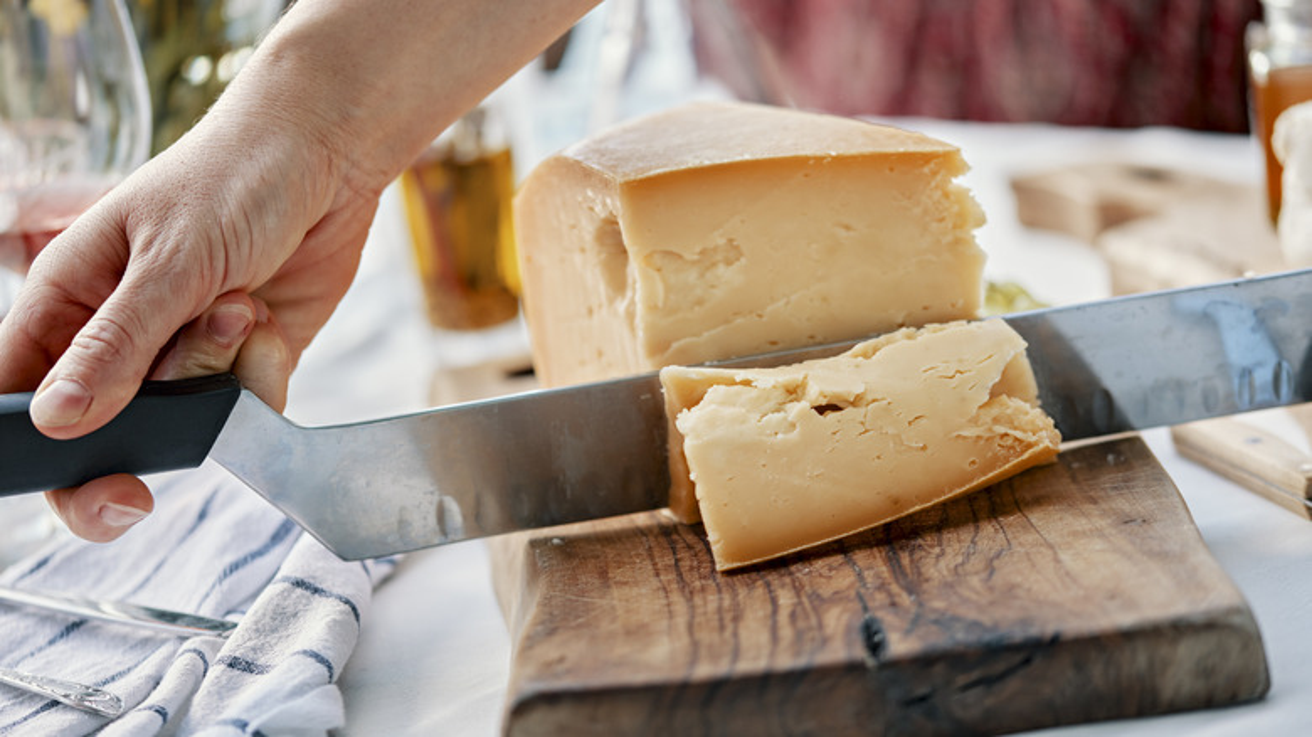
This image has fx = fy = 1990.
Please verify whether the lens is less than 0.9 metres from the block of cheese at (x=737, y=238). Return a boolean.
true
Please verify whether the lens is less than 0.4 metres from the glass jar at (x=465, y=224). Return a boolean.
false
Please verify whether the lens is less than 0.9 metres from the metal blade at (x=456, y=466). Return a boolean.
true
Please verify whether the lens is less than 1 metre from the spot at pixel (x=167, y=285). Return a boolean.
true
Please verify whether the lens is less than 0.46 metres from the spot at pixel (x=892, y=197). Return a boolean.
false
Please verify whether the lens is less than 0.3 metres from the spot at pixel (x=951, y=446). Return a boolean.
false
